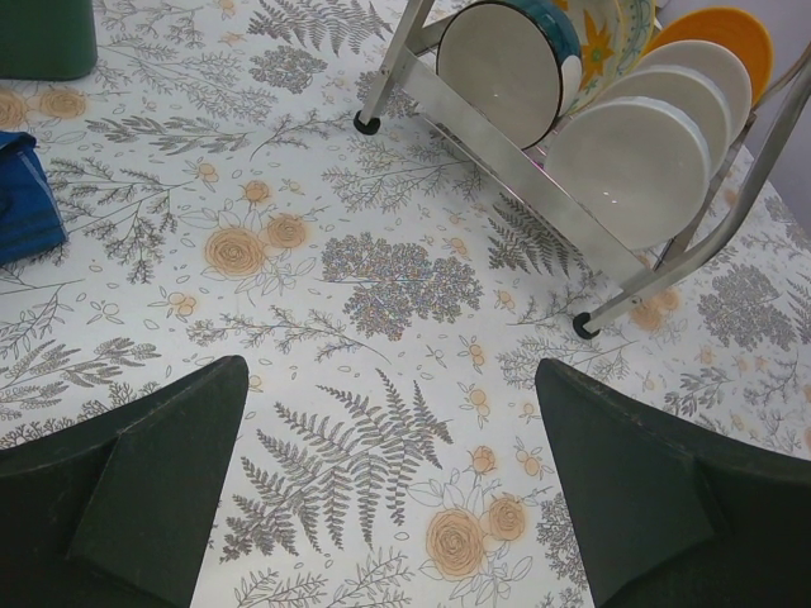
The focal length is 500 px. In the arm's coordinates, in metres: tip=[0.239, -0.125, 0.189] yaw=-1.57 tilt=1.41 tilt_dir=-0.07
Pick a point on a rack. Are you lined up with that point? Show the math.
Rack: pixel (513, 167)
Spot straight below the gripper: (283, 476)
Offset right in the image ≈ 0.141 m
Offset up in the image ≈ 0.233 m
Image right, in the arm's axes = (cos(yaw), sin(yaw)) = (cos(-1.57), sin(-1.57)) = (0.001, -1.000)
Image up, in the arm's axes = (-sin(yaw), cos(yaw)) = (1.000, 0.001)
Move = offset right * image right + offset up * image up = 0.141 * (0.001, -1.000) + 0.233 * (1.000, 0.001) = (0.233, -0.141) m
Target = tip + move = (0.239, -0.125) + (0.233, -0.141) = (0.472, -0.266) m
Length of the move = sqrt(0.233^2 + (-0.141)^2) = 0.272 m
Lined up (within 0.02 m)? 0.272 >= 0.02, so no
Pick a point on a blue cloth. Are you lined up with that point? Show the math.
Blue cloth: pixel (32, 228)
Spot straight below the gripper: (283, 476)
Offset right in the image ≈ -0.162 m
Offset up in the image ≈ 0.120 m
Image right, in the arm's axes = (cos(yaw), sin(yaw)) = (cos(-1.57), sin(-1.57)) = (0.001, -1.000)
Image up, in the arm's axes = (-sin(yaw), cos(yaw)) = (1.000, 0.001)
Move = offset right * image right + offset up * image up = -0.162 * (0.001, -1.000) + 0.120 * (1.000, 0.001) = (0.120, 0.162) m
Target = tip + move = (0.239, -0.125) + (0.120, 0.162) = (0.359, 0.037) m
Length of the move = sqrt(0.120^2 + 0.162^2) = 0.202 m
Lined up (within 0.02 m)? 0.202 >= 0.02, so no
